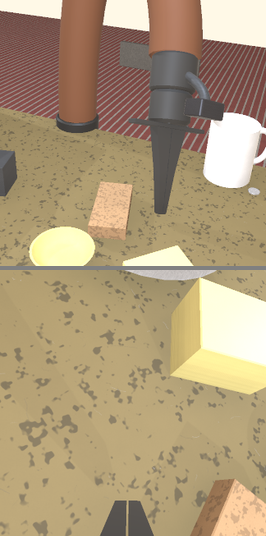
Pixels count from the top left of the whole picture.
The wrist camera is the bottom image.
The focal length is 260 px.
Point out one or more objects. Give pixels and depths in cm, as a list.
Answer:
- box (228,339): 16.4 cm

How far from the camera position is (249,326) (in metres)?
0.175

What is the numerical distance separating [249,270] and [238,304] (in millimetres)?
119

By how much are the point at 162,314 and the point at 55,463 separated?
13.8cm

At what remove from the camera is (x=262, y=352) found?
17.1 centimetres

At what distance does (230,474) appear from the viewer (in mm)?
181

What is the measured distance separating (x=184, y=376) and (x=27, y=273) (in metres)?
0.130

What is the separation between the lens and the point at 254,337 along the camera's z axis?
0.173 metres

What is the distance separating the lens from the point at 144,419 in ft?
0.567

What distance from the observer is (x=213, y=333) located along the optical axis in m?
0.161

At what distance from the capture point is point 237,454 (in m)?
0.189

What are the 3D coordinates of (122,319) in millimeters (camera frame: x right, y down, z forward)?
(-8, -61, 192)

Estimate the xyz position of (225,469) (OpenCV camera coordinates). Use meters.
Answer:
(0.063, 0.046, 0.181)

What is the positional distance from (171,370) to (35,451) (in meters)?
0.106

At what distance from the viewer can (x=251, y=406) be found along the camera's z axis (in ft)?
0.683
